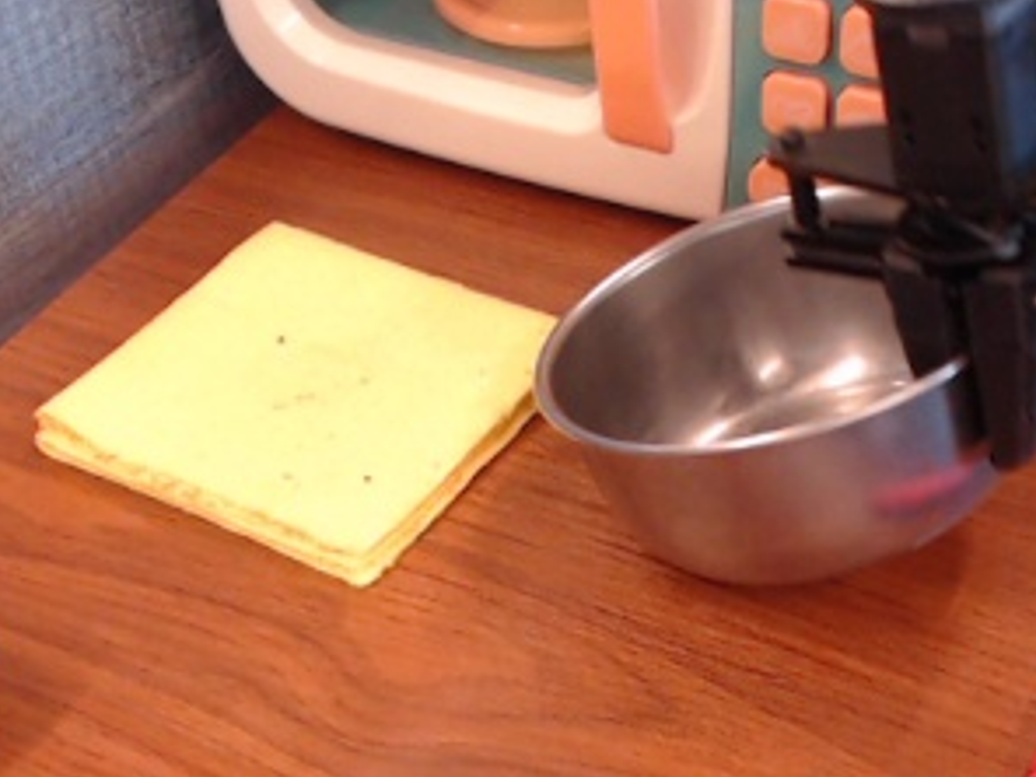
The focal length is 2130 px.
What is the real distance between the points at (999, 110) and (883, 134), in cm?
4.9
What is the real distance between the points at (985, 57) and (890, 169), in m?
0.043
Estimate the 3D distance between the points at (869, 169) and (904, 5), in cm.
5.2
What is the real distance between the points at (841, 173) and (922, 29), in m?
0.044
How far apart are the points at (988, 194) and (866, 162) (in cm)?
3.5
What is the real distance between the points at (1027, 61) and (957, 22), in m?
0.018
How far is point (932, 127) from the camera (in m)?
0.418
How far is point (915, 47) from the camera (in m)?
0.408
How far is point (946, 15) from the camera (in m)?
0.391
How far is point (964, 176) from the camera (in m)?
0.421
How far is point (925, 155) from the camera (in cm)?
42.3
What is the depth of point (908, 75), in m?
0.413
